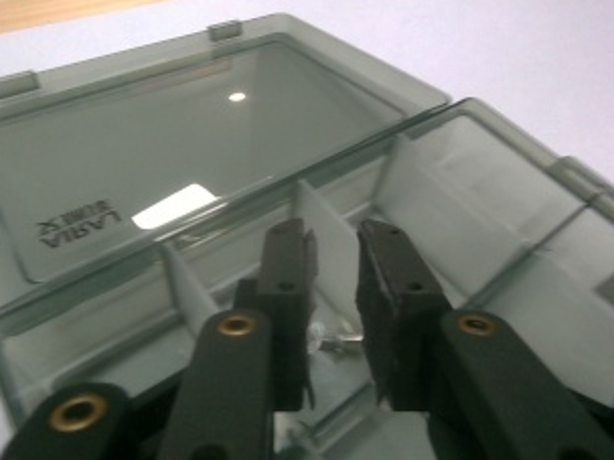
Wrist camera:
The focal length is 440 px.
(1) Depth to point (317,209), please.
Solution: Maybe 14.6 cm.
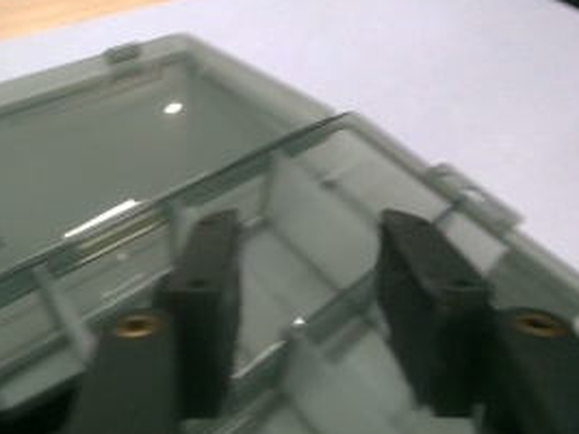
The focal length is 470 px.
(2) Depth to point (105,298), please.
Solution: Maybe 17.7 cm.
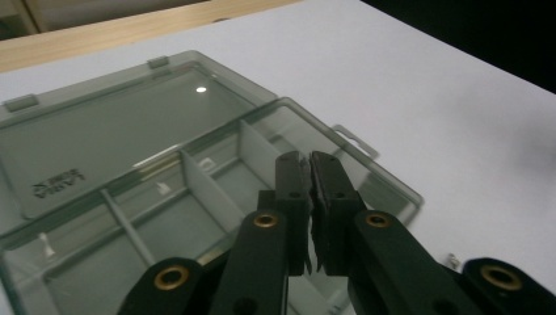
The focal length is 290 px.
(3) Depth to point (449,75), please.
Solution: Maybe 37.9 cm.
